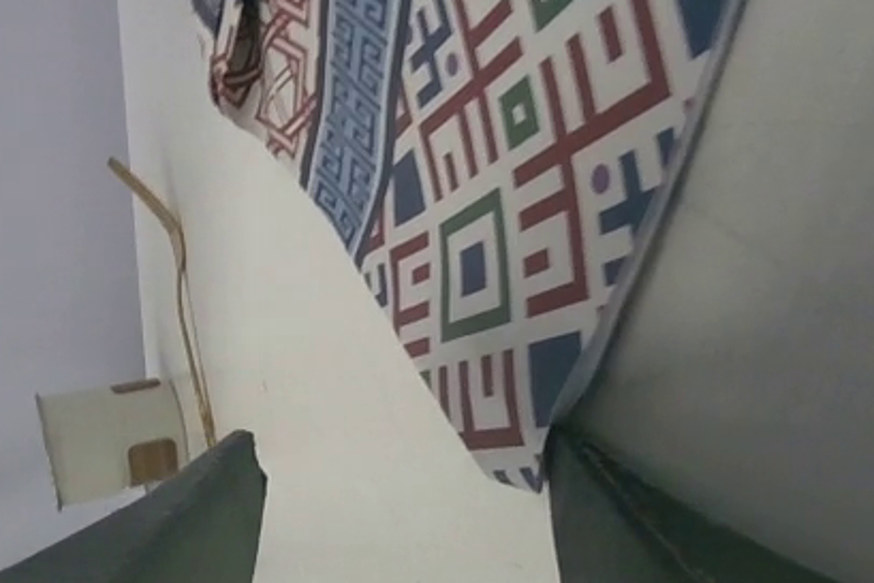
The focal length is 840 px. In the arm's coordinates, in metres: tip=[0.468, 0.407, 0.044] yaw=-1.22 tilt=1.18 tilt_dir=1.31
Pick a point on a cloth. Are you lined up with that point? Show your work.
Cloth: at (466, 35)
Where the gripper would land if lowered vertically: (503, 423)
Offset right in the image ≈ -0.014 m
Offset up in the image ≈ 0.069 m
Image right, in the arm's axes = (cos(yaw), sin(yaw)) = (cos(-1.22), sin(-1.22)) = (0.344, -0.939)
Image up, in the arm's axes = (-sin(yaw), cos(yaw)) = (0.939, 0.344)
Move = offset right × image right + offset up × image up = -0.014 × (0.344, -0.939) + 0.069 × (0.939, 0.344) = (0.060, 0.037) m
New position = tip + move = (0.468, 0.407) + (0.060, 0.037) = (0.528, 0.444) m
Distance to move = √(0.060² + 0.037²) = 0.070 m
Lined up (within 0.02 m)? 0.070 ≥ 0.02, so no
